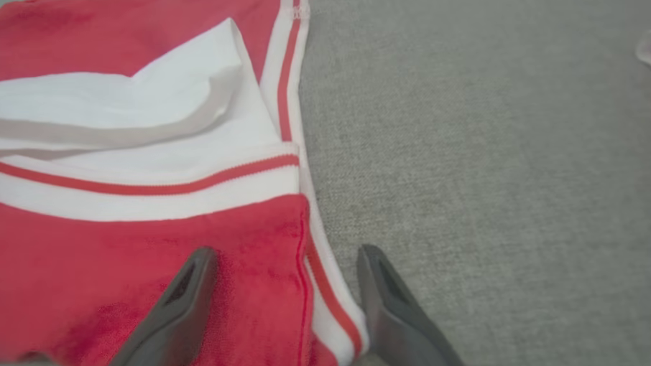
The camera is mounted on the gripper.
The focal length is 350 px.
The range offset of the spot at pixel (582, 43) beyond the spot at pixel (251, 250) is 5.1 centimetres.
